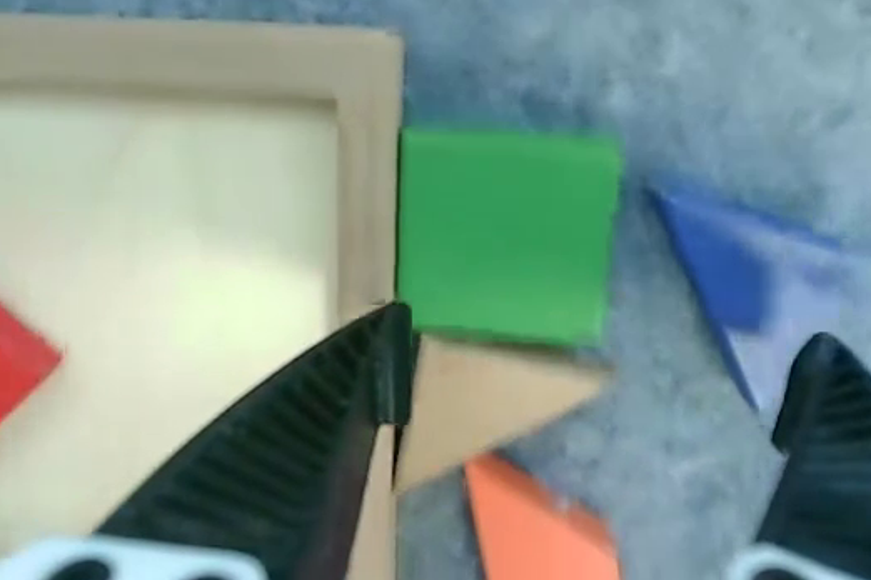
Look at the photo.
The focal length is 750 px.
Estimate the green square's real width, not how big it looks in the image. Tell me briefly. My estimate is 34 mm.
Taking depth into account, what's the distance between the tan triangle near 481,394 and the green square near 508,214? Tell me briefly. 34 mm or so.
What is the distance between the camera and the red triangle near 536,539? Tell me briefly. 139 mm.
